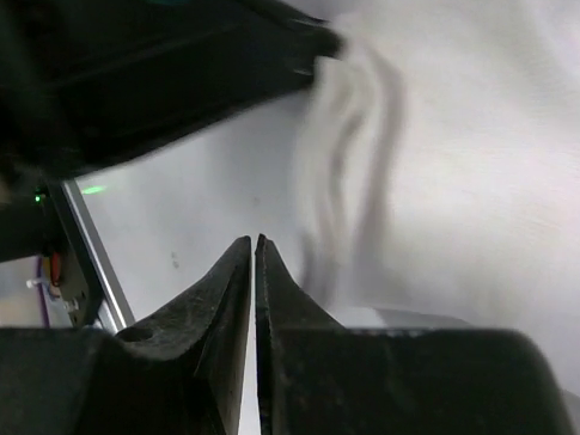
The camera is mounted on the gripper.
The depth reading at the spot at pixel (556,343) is 11.3cm.
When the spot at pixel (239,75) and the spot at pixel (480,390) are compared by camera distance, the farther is the spot at pixel (239,75).
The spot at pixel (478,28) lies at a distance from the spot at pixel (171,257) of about 19.4cm.
